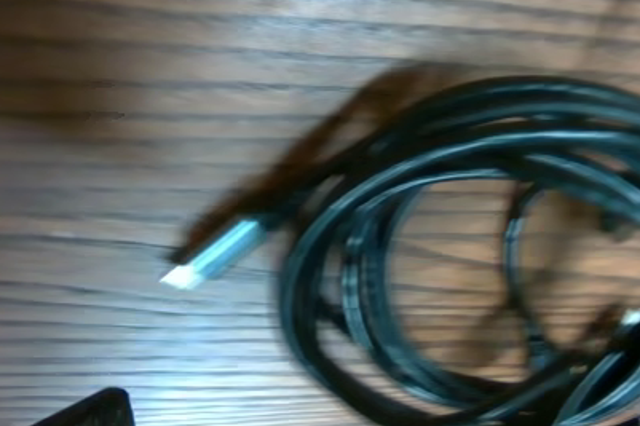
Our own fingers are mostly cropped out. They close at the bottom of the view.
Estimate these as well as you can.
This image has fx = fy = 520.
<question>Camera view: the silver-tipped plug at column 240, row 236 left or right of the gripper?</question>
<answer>left</answer>
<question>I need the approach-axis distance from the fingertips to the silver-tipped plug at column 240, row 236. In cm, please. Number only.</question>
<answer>5.2</answer>
